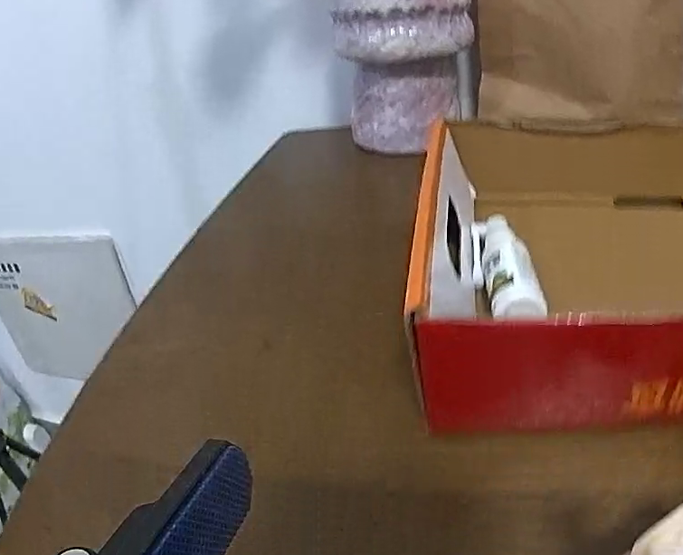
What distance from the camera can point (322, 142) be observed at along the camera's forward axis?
0.573 meters

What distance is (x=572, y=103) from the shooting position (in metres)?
0.472

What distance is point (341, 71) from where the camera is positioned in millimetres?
591

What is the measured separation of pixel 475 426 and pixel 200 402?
0.468 feet

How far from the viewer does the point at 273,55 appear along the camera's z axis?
601 millimetres

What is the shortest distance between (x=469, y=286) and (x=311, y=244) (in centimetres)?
14.1

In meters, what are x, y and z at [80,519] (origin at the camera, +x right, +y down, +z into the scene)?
(-0.132, 0.110, 0.228)

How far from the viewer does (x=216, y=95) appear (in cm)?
64.7

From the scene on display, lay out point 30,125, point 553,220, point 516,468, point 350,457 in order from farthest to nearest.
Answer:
point 30,125 → point 553,220 → point 350,457 → point 516,468

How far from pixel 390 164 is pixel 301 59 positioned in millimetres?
194

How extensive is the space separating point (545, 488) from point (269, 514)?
116mm

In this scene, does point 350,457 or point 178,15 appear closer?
point 350,457

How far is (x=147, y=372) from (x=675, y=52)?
0.501 metres

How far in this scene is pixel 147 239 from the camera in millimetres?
805

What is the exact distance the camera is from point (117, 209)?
0.789m

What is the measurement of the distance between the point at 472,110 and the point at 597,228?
25.0 cm

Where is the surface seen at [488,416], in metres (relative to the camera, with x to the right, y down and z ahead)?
(0.060, 0.059, 0.225)

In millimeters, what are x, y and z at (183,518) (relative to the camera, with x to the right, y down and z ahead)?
(-28, 39, 85)

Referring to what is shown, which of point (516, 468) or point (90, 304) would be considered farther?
point (90, 304)

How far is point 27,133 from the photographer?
757 millimetres

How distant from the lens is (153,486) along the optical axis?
240mm

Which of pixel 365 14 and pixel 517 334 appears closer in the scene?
pixel 517 334

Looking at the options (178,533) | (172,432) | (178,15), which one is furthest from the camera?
(178,15)
